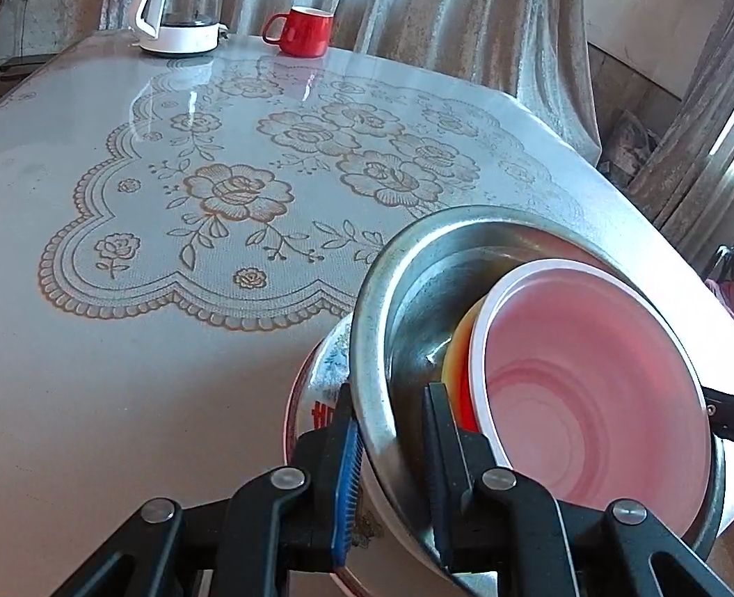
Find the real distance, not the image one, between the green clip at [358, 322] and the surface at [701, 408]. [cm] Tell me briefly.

I can't spot any green clip.

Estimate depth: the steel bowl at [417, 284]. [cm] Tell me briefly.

Close to 16.1 centimeters.

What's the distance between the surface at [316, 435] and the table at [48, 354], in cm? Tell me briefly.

They're about 18.1 centimeters apart.

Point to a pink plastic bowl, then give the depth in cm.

[592, 395], 17.0 centimeters

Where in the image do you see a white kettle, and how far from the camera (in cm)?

[185, 3], 49.9 centimeters

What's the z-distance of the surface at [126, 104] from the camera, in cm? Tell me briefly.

It's roughly 39.9 centimeters from the lens.

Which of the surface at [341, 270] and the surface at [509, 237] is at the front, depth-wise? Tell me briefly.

The surface at [509, 237] is closer.

